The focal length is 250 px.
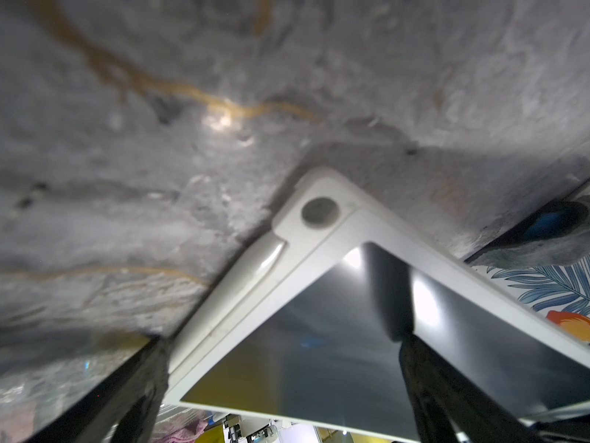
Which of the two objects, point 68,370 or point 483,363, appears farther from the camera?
point 483,363

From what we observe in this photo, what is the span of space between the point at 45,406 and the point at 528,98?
0.641 ft

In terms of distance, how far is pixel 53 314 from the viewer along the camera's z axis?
0.054 metres

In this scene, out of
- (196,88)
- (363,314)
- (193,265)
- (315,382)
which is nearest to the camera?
(196,88)

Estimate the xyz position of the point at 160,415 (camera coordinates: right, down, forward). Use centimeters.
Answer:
(-13.3, 17.8, 24.4)

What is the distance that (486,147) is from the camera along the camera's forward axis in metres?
0.086

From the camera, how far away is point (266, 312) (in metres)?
0.075

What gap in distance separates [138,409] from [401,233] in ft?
0.319

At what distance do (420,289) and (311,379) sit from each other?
0.070 m

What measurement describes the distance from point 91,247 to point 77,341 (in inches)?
1.47

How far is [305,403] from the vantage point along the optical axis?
13.9 centimetres

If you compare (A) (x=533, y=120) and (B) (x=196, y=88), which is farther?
(A) (x=533, y=120)

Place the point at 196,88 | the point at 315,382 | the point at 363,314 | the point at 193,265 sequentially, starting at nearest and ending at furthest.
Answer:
the point at 196,88, the point at 193,265, the point at 363,314, the point at 315,382

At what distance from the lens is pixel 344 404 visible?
0.148m

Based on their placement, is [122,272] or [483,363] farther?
[483,363]

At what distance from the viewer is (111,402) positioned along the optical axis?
67 millimetres

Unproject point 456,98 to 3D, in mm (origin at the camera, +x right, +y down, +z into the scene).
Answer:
(38, -27, 60)

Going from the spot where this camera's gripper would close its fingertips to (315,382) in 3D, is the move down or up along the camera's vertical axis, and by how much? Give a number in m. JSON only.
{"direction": "down", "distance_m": 0.024}

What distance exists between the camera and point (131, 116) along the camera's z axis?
0.116 feet

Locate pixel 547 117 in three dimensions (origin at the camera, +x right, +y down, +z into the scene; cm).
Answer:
(8.8, -3.4, 8.9)

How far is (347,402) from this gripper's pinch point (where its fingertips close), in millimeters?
79

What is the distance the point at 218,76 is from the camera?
0.118 ft

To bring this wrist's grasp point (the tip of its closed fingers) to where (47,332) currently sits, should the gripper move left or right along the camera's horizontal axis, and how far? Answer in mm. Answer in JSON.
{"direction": "left", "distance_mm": 55}

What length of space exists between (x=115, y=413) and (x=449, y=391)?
9.3cm

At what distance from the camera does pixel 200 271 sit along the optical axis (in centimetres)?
6.3

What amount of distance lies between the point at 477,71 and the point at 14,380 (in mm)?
143

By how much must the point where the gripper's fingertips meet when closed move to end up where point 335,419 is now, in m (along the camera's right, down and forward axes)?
(0.030, 0.072, 0.069)
